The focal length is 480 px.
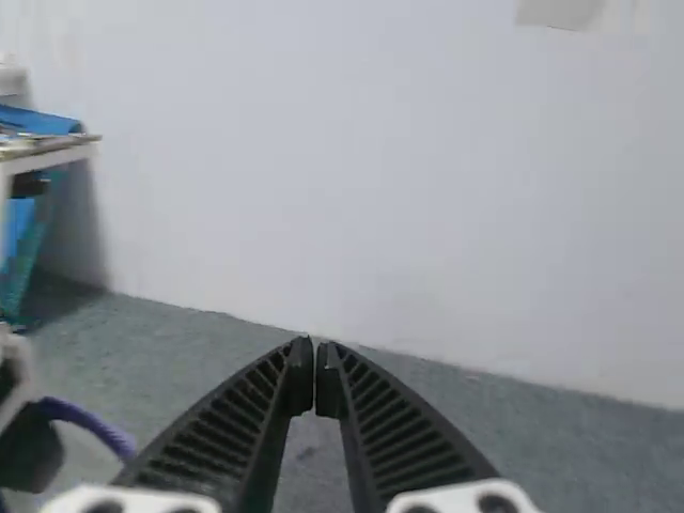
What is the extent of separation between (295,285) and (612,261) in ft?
1.067

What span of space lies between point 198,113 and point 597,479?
50.2 centimetres

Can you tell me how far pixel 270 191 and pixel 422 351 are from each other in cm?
23.9

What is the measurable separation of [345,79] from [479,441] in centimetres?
34.6

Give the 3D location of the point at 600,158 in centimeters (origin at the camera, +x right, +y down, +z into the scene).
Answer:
(21.0, -8.4, 41.0)

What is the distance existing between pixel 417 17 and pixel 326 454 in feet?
1.228

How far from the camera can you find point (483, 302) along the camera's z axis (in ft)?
1.609

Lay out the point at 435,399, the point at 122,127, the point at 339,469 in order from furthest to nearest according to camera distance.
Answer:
the point at 122,127
the point at 435,399
the point at 339,469

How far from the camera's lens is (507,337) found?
497 millimetres

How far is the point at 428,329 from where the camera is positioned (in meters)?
0.523

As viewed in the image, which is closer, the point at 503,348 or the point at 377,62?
the point at 377,62

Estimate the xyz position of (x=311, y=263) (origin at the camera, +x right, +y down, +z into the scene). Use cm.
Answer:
(-4.5, 0.7, 53.8)

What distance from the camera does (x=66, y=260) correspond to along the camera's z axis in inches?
25.89

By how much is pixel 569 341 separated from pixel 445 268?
0.140 meters

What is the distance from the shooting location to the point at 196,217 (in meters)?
0.565

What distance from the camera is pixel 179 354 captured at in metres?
0.507

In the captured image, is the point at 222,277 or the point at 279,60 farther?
the point at 222,277

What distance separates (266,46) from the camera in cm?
46.1

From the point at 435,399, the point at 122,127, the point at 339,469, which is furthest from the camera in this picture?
the point at 122,127

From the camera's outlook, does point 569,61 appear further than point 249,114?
No

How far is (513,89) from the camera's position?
0.409 meters

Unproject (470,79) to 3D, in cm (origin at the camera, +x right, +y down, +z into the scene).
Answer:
(10.2, -15.3, 41.6)

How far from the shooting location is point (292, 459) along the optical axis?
39.3cm
